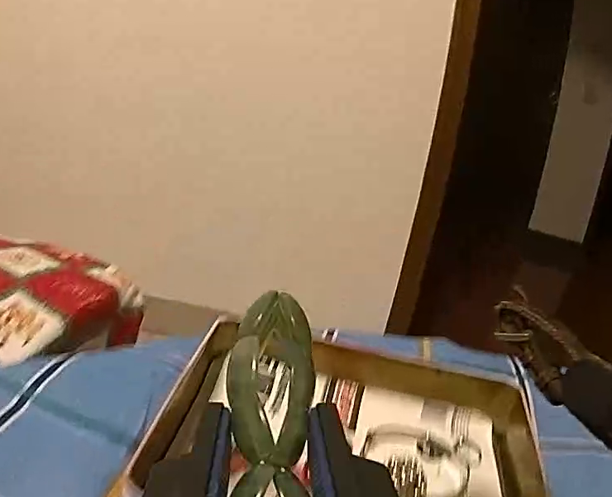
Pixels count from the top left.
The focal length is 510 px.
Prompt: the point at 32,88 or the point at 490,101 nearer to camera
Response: the point at 32,88

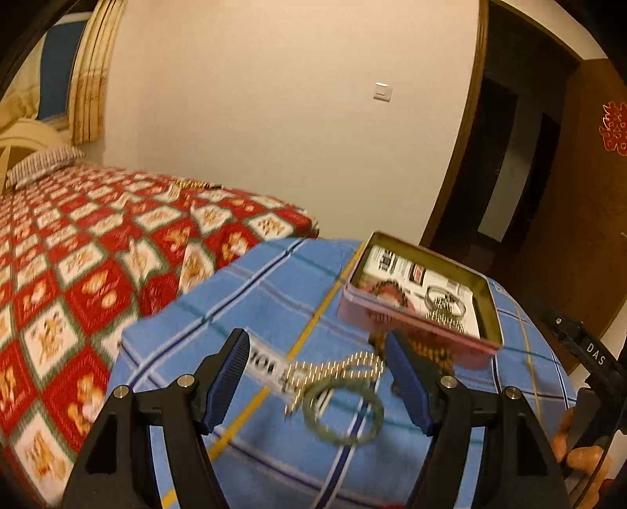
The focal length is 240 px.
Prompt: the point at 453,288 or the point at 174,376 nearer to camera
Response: the point at 174,376

